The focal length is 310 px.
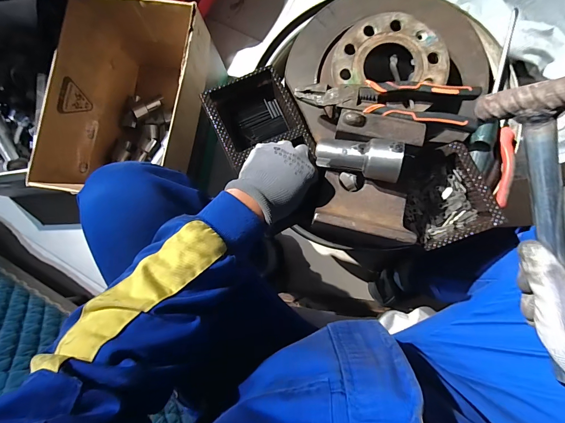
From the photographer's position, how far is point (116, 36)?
0.611m

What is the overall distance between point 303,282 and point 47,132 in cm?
63.0

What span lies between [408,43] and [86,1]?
0.568 meters

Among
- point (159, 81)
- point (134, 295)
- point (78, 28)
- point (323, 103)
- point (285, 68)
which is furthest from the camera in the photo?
point (159, 81)

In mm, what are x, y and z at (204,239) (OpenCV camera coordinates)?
(-73, 26, 280)

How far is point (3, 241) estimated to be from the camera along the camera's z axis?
2.423 feet

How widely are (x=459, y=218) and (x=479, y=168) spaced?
0.224 ft

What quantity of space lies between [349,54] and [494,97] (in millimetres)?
196

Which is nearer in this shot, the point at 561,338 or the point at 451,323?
the point at 561,338

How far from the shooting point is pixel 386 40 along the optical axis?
39.8 cm

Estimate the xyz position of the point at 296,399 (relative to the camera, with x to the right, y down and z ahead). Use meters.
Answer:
(0.010, 0.141, 0.237)

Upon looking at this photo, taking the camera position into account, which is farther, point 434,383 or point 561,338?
point 434,383

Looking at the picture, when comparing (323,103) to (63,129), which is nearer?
(323,103)

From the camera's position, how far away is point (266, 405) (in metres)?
0.234

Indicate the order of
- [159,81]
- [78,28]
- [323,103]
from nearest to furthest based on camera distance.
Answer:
[323,103] → [78,28] → [159,81]

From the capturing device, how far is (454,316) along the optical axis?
1.396 ft

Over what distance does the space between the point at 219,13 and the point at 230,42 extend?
2.80 inches

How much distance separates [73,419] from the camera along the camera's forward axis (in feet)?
0.656

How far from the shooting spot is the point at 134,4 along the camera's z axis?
532 millimetres

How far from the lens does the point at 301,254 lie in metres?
0.776

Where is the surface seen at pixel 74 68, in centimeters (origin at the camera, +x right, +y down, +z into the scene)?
(-39.5, -27.1, 54.5)

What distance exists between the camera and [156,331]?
25.5cm

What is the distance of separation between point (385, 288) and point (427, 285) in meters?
0.093
